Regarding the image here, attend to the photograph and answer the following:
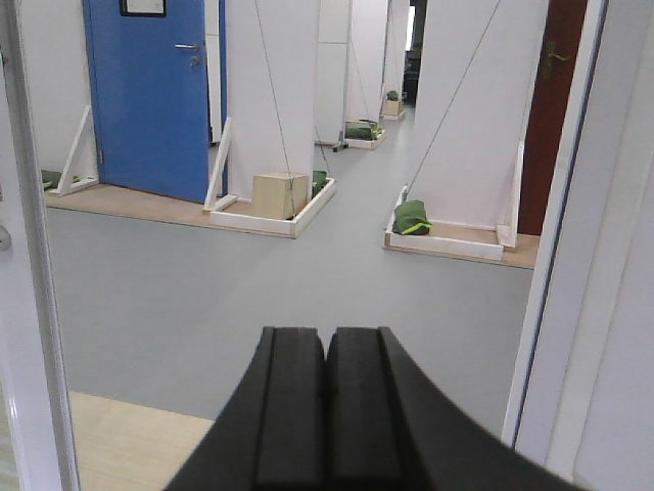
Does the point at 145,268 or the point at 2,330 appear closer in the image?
the point at 2,330

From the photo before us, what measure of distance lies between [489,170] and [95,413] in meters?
2.550

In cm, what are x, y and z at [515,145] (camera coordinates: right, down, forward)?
(113.7, -50.7, 307.8)

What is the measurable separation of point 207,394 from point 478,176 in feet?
7.371

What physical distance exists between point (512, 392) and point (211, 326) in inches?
60.53

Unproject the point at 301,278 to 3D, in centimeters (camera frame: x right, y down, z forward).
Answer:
(-12.2, 23.6, 240.7)

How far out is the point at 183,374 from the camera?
5.410 ft

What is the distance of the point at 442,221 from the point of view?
331.8cm

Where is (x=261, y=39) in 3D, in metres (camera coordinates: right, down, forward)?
(-0.412, -1.178, 3.144)

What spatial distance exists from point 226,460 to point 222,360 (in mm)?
1746

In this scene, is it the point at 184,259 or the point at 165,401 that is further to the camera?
the point at 184,259

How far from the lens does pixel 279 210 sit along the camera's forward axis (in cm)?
298.3

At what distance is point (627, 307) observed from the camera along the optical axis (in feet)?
1.539

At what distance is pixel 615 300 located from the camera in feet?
1.548

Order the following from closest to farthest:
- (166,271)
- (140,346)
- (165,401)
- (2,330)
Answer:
1. (2,330)
2. (165,401)
3. (140,346)
4. (166,271)

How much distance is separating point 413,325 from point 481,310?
1.213ft

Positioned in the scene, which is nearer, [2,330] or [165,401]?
[2,330]

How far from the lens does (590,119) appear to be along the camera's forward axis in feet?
1.454

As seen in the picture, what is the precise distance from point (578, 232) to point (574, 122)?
4.04 inches

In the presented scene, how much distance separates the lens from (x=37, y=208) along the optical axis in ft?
2.084

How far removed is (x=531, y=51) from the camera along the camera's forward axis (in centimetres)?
289.6

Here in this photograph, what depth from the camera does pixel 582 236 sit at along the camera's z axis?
47.4 cm

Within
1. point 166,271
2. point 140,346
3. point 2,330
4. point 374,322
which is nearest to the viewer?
point 2,330
